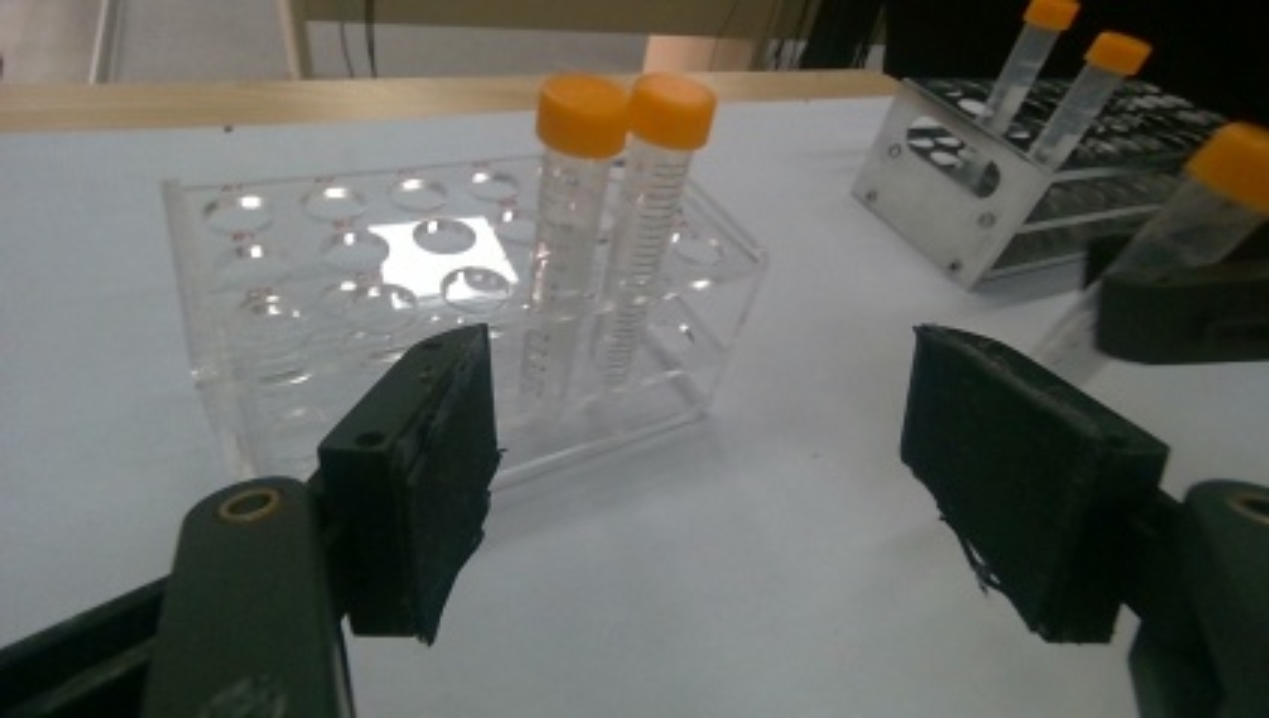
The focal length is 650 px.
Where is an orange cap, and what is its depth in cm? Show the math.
Location: (585, 109)
Endpoints: (540, 116), (627, 116)
Size in the image = 627 - 540 = 87 px
Physical size ≈ 1.9 cm
Depth = focal length · physical size / size in the image = 650 · 1.9 / 87 = 14.2 cm
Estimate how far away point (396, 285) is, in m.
0.165
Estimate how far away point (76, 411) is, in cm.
19.9
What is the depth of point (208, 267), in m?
0.155
